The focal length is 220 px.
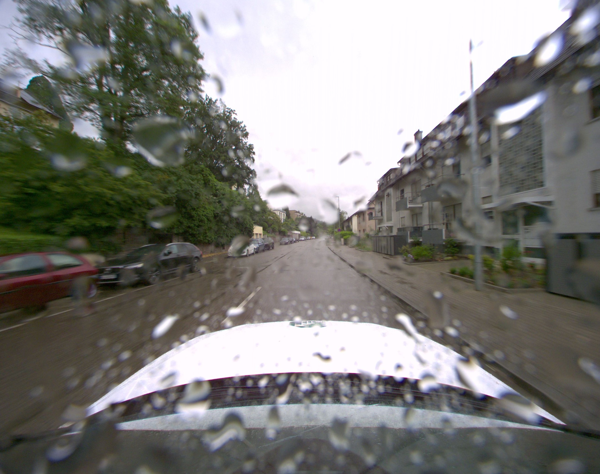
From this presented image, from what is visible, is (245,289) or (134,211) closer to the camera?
(245,289)

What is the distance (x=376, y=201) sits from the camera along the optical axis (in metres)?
32.8

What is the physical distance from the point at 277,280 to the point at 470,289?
19.1 feet

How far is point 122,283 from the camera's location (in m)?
7.47

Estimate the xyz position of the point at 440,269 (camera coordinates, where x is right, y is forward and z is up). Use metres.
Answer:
(5.38, 8.85, -1.32)

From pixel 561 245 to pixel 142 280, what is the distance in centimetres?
1166

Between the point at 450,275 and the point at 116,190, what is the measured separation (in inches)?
546

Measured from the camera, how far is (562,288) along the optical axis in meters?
4.86

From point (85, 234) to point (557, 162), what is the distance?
60.9 ft

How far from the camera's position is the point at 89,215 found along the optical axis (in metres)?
9.37

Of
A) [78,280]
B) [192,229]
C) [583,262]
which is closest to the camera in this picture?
[583,262]

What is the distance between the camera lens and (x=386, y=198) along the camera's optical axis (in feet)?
86.7

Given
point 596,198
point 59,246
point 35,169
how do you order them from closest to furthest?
1. point 596,198
2. point 59,246
3. point 35,169

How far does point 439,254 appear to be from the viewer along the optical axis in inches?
542

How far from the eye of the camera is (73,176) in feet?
32.9

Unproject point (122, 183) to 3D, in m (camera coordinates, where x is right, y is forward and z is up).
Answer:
(-8.45, 10.45, 2.42)

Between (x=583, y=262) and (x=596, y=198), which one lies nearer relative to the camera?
(x=583, y=262)

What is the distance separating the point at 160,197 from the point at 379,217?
2494 centimetres

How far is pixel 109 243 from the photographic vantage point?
34.7 ft

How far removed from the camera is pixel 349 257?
15.3 meters

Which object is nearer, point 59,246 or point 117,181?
point 59,246

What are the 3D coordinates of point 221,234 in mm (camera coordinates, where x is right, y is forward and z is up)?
(-8955, 24237, 91)

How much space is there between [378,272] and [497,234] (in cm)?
615
